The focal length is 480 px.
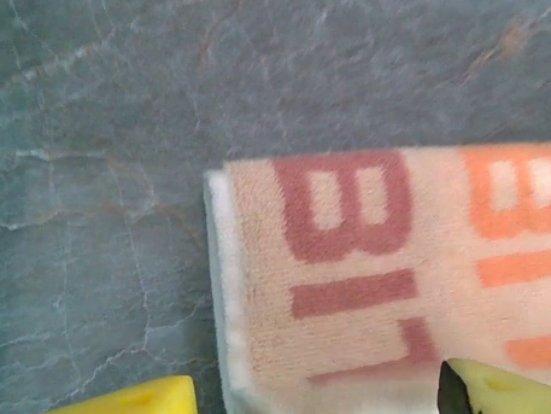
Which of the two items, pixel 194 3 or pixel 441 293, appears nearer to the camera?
pixel 441 293

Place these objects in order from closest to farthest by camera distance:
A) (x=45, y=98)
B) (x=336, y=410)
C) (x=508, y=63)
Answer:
(x=336, y=410) → (x=45, y=98) → (x=508, y=63)

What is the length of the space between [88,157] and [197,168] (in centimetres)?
3.2

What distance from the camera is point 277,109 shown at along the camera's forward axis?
0.162 metres

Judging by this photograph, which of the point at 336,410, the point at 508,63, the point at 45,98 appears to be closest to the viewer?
the point at 336,410

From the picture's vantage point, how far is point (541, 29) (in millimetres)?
191

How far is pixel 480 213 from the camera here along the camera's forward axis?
149 millimetres

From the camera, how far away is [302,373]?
0.434 ft

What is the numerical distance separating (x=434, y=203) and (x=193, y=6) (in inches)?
4.09

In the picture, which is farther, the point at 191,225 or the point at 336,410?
the point at 191,225

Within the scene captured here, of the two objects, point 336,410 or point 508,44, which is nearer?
point 336,410

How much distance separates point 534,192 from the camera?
6.02 inches

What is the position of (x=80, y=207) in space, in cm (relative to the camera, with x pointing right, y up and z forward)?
(-5.8, 0.0, 14.4)

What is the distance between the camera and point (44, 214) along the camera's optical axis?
0.467ft

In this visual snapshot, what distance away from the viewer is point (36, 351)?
135mm

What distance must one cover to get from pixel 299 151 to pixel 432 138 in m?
0.051

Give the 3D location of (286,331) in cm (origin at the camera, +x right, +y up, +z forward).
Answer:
(0.3, -3.5, 13.3)

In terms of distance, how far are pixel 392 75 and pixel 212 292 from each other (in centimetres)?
10.1

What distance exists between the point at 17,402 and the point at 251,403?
6.3 cm

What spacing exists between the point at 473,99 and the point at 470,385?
131mm

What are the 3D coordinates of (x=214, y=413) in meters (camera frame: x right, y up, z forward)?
(-0.018, -0.061, 0.140)

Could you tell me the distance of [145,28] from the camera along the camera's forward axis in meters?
0.159

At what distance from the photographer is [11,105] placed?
14.6 centimetres
